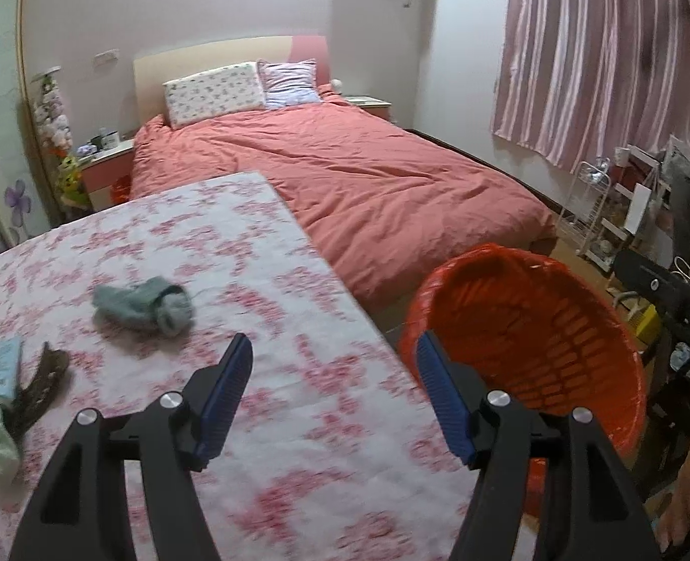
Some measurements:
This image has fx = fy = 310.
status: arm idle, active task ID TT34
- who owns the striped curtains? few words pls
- Can't tell from the photo.
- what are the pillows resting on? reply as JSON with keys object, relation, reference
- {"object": "pillows", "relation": "on", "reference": "bed"}
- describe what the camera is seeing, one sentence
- Two black gripper jaws are in front of a table with a pink-and-white floral cover and a crumpled greyish cloth on it, with a red basket to the right and a bed with coral bedding behind.
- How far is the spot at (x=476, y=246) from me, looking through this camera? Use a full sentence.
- By my estimate, the spot at (x=476, y=246) is 0.80 metres from the camera.
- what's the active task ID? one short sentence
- The active task ID is TT34.
